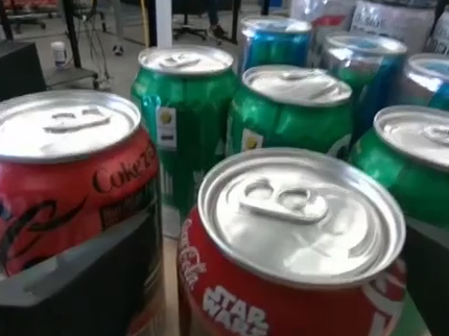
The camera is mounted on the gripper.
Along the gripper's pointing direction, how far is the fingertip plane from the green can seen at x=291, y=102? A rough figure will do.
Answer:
approximately 6 centimeters
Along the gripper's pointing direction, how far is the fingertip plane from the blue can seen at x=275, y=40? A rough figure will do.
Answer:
approximately 15 centimeters
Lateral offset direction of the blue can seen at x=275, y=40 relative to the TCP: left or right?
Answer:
right
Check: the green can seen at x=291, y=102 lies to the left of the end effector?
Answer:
nope
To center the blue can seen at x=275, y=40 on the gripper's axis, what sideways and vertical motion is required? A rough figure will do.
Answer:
right by 1 centimeter, up by 6 centimeters
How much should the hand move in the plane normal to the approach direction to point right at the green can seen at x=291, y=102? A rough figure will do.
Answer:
right by 1 centimeter, up by 3 centimeters
